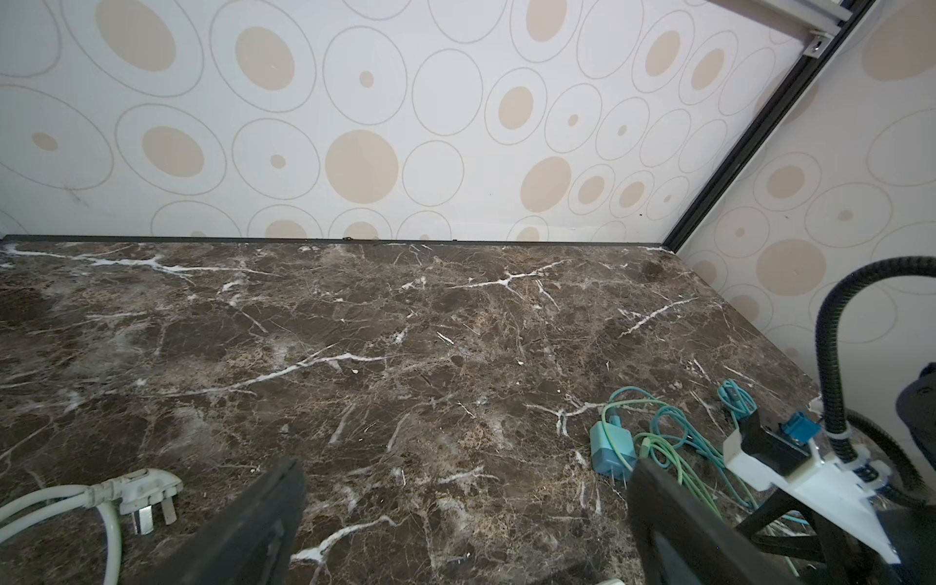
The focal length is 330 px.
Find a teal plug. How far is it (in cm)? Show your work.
Position in the image: (606, 461)
Edges: (591, 453), (633, 443)
Span in pixels = √((633 − 591)² + (453 − 443)²) = 43 px
Physical span ≈ 4.8 cm
Distance = focal length × physical span / span in pixels = 330 × 4.8 / 43 = 36.8 cm
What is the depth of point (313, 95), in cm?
41.1
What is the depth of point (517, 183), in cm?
59.9
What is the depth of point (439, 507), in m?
0.293
